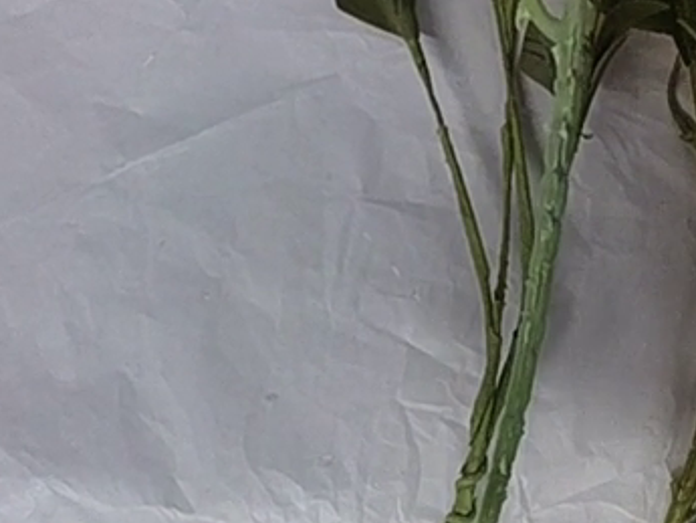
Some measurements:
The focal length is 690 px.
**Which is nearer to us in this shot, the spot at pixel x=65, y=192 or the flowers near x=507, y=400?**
The flowers near x=507, y=400, I think.

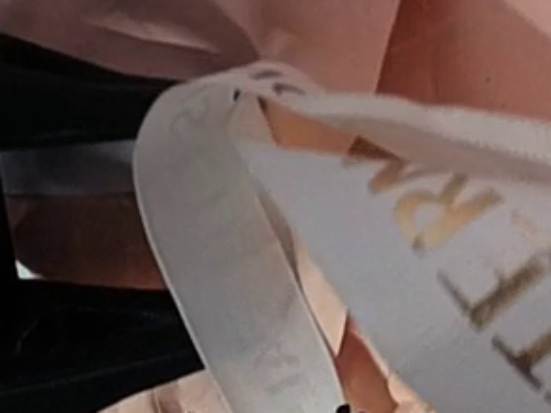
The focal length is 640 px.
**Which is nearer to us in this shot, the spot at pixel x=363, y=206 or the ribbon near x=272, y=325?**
The spot at pixel x=363, y=206, I think.

